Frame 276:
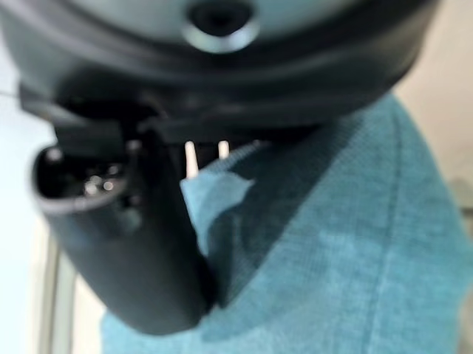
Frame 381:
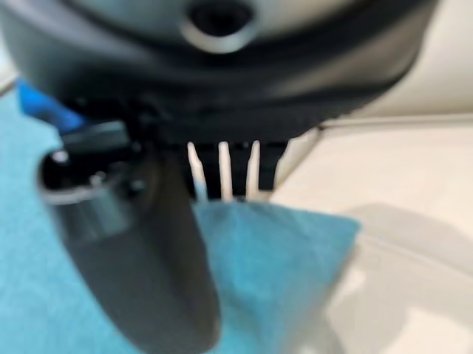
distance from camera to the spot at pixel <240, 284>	16.4 cm
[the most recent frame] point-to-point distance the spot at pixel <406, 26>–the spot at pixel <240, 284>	16.2 cm
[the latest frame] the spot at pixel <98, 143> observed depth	6.1 cm
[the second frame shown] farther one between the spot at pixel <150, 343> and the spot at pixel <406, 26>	The spot at pixel <150, 343>
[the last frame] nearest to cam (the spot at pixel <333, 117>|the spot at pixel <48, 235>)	The spot at pixel <333, 117>
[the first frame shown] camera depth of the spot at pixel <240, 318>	9.3 cm
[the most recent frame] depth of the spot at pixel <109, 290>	7.1 cm
